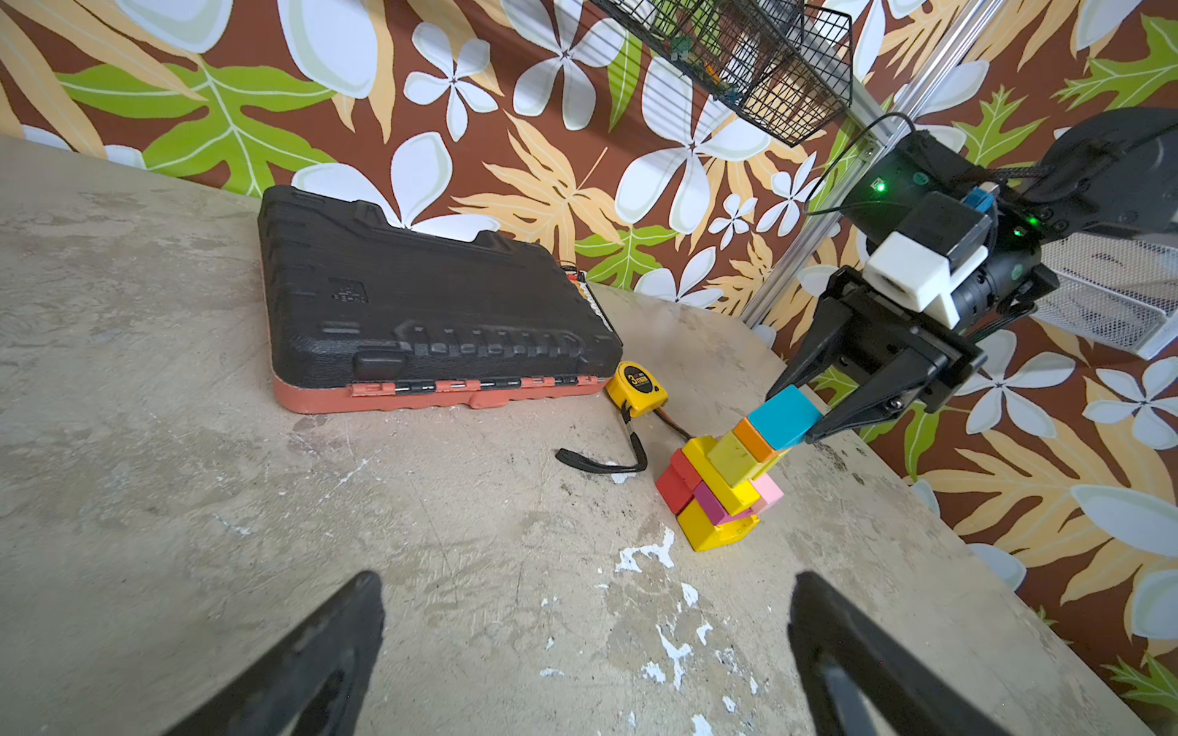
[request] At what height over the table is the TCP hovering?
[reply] approx. 139 millimetres
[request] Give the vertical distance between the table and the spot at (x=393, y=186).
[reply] approx. 32 millimetres
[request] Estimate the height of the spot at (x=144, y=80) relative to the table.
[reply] approx. 53 millimetres
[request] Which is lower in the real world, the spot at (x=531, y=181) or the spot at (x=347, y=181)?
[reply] the spot at (x=347, y=181)
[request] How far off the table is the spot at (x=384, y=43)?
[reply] approx. 157 millimetres
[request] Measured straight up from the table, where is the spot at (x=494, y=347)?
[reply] approx. 57 millimetres
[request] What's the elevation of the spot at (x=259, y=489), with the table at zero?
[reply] approx. 0 millimetres
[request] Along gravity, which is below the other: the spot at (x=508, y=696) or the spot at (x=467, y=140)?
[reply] the spot at (x=508, y=696)
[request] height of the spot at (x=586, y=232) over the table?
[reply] approx. 54 millimetres
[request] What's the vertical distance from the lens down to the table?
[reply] approx. 224 millimetres
